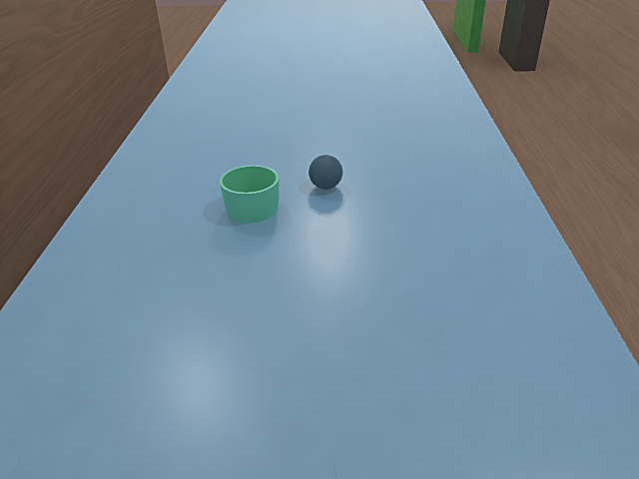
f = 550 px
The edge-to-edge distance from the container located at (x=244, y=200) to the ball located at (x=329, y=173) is 4 cm.
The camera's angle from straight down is 55°.
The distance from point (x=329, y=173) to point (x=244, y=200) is 11 cm.
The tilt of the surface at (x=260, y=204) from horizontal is 86°.
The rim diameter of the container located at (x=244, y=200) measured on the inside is 6 cm.
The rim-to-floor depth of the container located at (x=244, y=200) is 3 cm.
